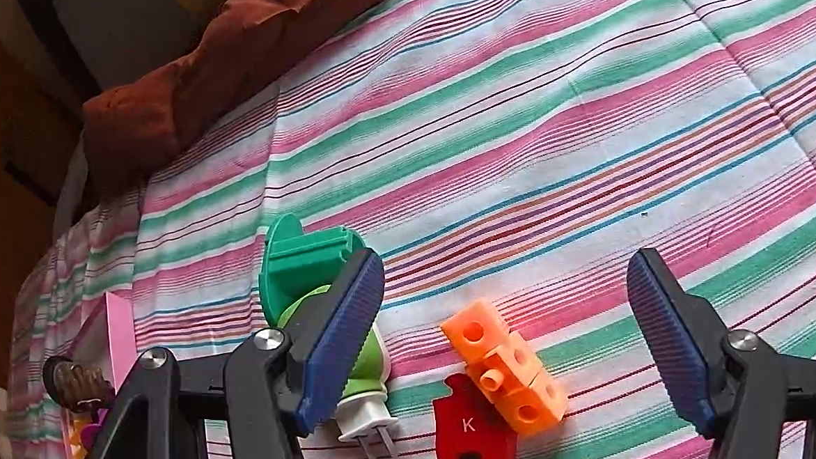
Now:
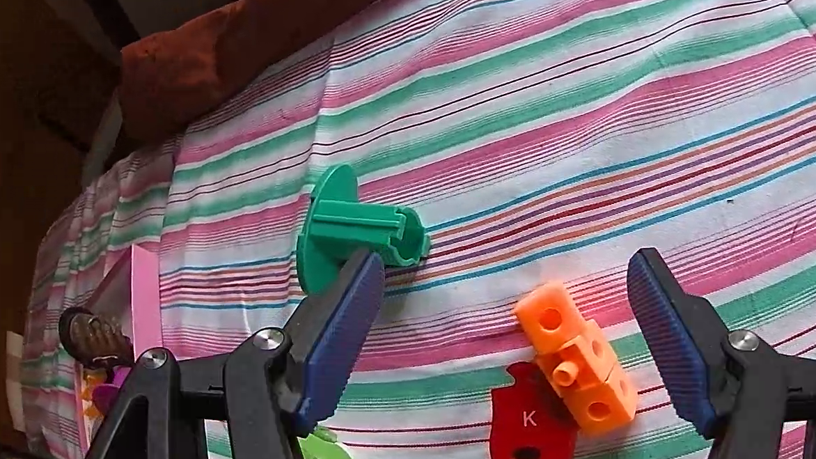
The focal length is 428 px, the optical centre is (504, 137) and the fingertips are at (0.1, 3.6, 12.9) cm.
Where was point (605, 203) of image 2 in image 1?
[527, 226]
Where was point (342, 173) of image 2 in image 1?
[291, 215]
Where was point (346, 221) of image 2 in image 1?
[304, 251]
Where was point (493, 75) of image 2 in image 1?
[424, 114]
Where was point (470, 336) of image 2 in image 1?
[412, 354]
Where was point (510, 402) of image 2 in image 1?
[449, 411]
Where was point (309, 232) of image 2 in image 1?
[268, 270]
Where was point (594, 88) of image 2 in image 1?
[514, 119]
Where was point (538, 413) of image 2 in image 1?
[475, 419]
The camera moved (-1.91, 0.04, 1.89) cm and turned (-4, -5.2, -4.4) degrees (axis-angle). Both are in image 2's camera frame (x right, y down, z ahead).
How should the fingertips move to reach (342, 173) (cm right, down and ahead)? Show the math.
Same point in image 1: (291, 215)
Lens distortion: too large to triangulate
Depth ≈ 22.8 cm
Right of the camera ≈ -9.1 cm
Down from the camera ≈ 2.0 cm
From the fingertips = (right, down, depth) − fingertips = (-9.1, 2.0, 22.8) − (0.1, 3.6, 12.9) = (-9.2, -1.6, 9.9) cm
Would the fingertips close on that exact spot? no
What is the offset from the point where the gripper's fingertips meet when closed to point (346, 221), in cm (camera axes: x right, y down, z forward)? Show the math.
Same point in image 1: (304, 251)
Lens distortion: too large to triangulate
Depth ≈ 19.2 cm
Right of the camera ≈ -7.5 cm
Down from the camera ≈ 4.0 cm
From the fingertips = (right, down, depth) − fingertips = (-7.5, 4.0, 19.2) − (0.1, 3.6, 12.9) = (-7.6, 0.4, 6.3) cm
Would the fingertips close on that exact spot? no
